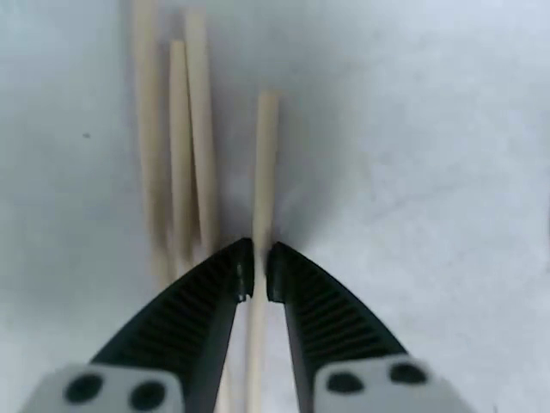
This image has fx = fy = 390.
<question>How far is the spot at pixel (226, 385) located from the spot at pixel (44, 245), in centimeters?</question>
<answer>Best guess: 8.4 cm.</answer>
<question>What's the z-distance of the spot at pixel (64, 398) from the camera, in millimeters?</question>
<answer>Roughly 70 mm from the viewpoint.</answer>
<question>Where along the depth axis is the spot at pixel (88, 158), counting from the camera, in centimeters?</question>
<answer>Looks like 12.6 cm.</answer>
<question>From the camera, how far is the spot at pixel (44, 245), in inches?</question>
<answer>The spot at pixel (44, 245) sits about 5.2 in away.</answer>
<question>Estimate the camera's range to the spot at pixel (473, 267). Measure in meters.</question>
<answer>Approximately 0.135 m.</answer>
